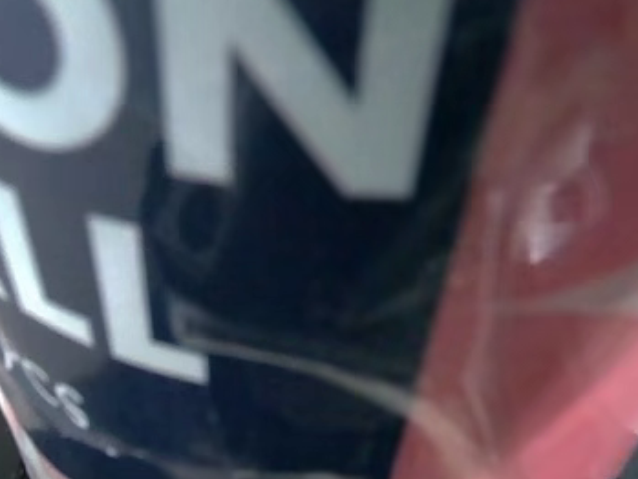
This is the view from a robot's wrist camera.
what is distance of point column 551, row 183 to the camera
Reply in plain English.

41mm, roughly.

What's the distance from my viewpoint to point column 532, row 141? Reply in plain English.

It's 39mm away.

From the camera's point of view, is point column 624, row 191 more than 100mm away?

no

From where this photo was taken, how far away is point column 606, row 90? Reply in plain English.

Point column 606, row 90 sits about 39mm away.

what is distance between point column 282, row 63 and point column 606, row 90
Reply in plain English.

Roughly 17mm.

